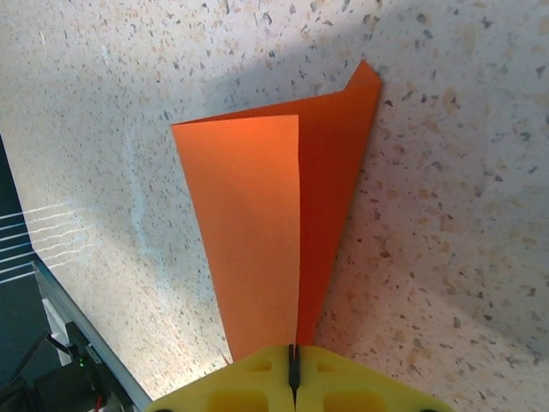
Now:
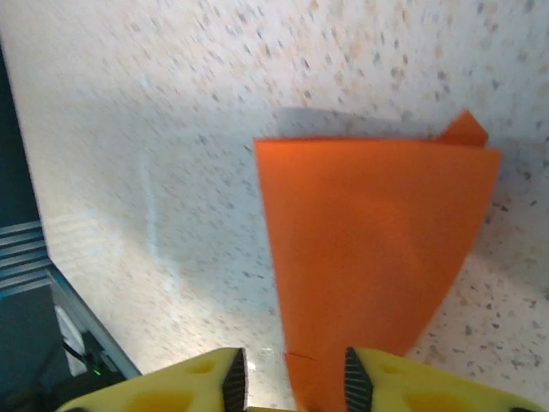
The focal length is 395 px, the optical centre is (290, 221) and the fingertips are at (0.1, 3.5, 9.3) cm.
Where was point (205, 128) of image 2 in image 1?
[168, 101]
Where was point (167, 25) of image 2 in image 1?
out of view
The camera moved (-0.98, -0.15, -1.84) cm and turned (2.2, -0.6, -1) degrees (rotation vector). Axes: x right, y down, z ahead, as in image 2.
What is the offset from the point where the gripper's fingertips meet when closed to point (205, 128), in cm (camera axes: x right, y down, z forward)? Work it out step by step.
In image 1: (168, 101)
Lens distortion: small
Without the rotation = (168, 101) rotated by (-2.2, 0.6, 1) degrees = (176, 116)
Parallax in x = 176 - 205 = -29 px
Pixels from centre = 176 - 290 = -114 px
Depth = (focal length × move right - pixels from centre × move ahead) / parallax = (395 × (-0.98) - (-114) × (-1.84)) / (-29) = (-387.1 - 209.76) / (-29) = -596.86 / (-29) = 20.6 cm
Right of the camera = (x - centre x) × depth / focal length = (205 - 290) × 20.6 / 395 = -4.4 cm
Down from the camera = (y - centre y) × depth / focal length = (128 - 221) × 20.6 / 395 = -4.9 cm
From the fingertips = (right, down, depth) - fingertips = (-4.4, -4.9, 20.6) - (0.1, 3.5, 9.3) = (-4.5, -8.4, 11.3) cm
Between the fingers? no
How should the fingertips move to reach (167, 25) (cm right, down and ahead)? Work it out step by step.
In image 1: out of view, so can't triangulate
Estimated depth ≈ 20.8 cm
Right of the camera = (x - centre x) × depth / focal length = (167 - 290) × 20.8 / 395 = -6.5 cm
Down from the camera = (y - centre y) × depth / focal length = (25 - 221) × 20.8 / 395 = -10.3 cm
From the fingertips = (right, down, depth) - fingertips = (-6.5, -10.3, 20.8) - (0.1, 3.5, 9.3) = (-6.6, -13.8, 11.5) cm
Between the fingers? no
